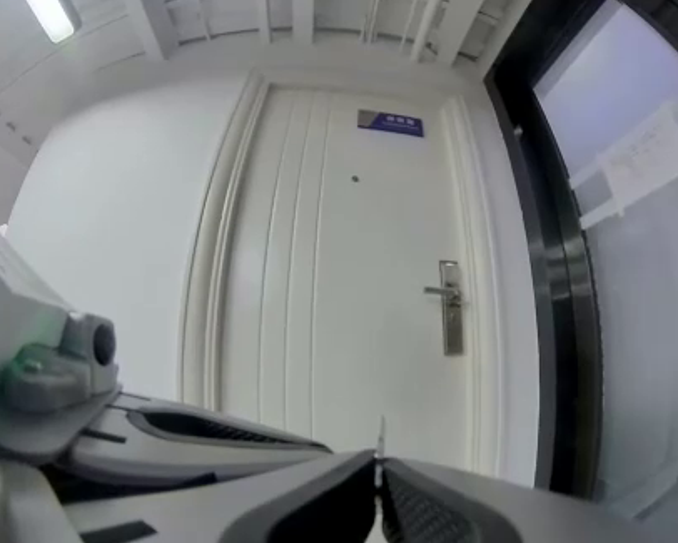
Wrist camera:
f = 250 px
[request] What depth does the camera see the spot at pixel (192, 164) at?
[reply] 88.3 cm
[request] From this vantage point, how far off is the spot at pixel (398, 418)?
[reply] 66.9 cm
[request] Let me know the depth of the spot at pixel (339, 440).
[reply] 64.7 cm
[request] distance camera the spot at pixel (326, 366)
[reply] 72.1 cm
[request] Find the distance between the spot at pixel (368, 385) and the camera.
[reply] 70.3 cm
